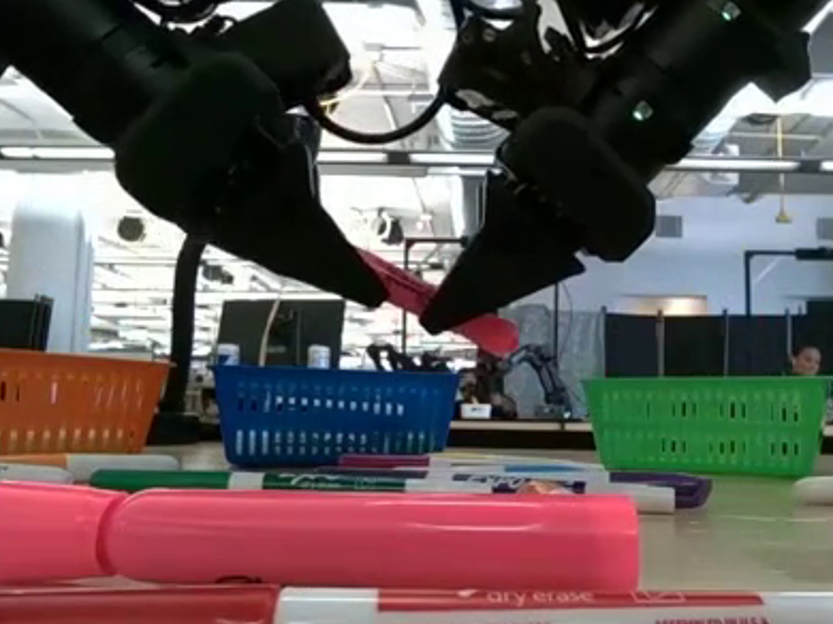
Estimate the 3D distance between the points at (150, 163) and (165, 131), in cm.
1.2
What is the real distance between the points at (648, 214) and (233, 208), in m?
0.164
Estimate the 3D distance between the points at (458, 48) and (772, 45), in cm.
14.3
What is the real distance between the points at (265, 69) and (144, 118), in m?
0.083
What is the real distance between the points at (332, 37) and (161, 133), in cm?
10.7
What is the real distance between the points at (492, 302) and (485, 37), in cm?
11.6
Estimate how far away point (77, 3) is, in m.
0.287
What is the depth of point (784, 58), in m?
0.318
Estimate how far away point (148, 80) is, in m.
0.291
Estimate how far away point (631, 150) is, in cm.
31.4
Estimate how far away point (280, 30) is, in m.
0.301
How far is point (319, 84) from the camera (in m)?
0.340
